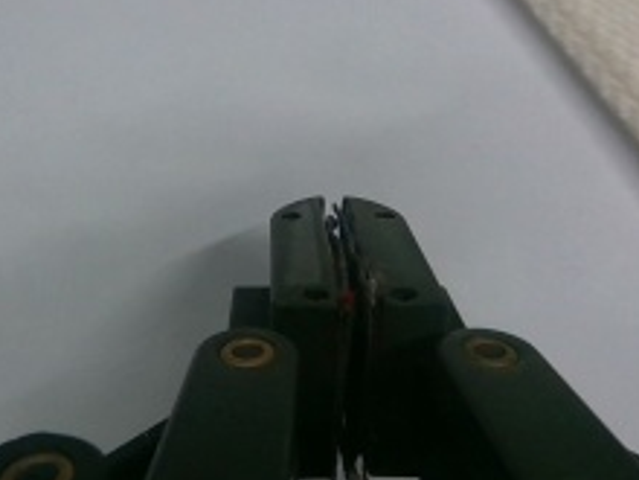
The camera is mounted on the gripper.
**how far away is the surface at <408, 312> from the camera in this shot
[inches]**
3.0 inches.

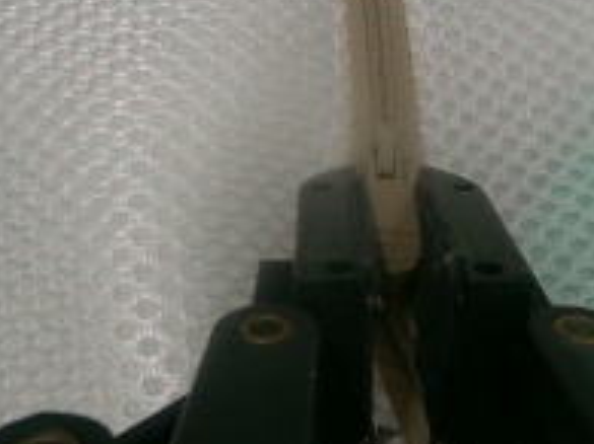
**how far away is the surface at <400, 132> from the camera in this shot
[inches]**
4.2 inches.

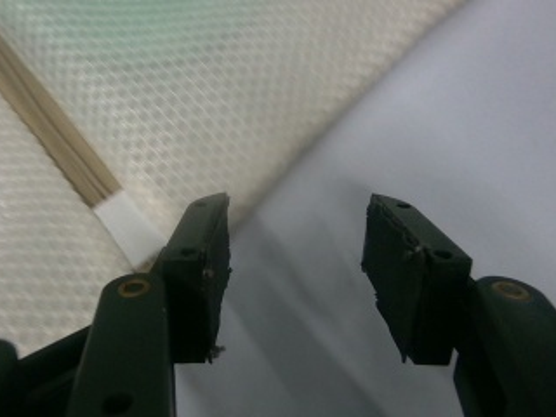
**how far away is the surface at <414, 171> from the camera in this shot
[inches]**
5.2 inches.

